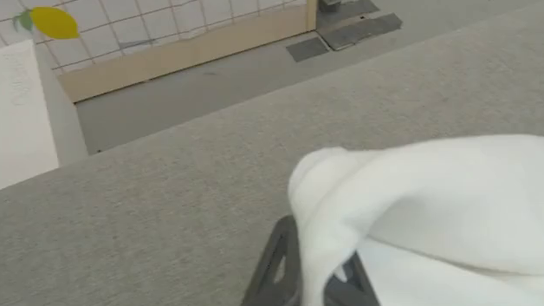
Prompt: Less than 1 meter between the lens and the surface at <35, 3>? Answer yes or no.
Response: yes

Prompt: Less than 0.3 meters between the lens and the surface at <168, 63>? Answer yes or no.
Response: no

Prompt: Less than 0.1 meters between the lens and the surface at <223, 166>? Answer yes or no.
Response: no

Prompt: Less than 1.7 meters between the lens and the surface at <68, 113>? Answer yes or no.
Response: yes

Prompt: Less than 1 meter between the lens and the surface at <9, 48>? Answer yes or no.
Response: yes

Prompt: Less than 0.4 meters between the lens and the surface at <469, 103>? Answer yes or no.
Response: yes

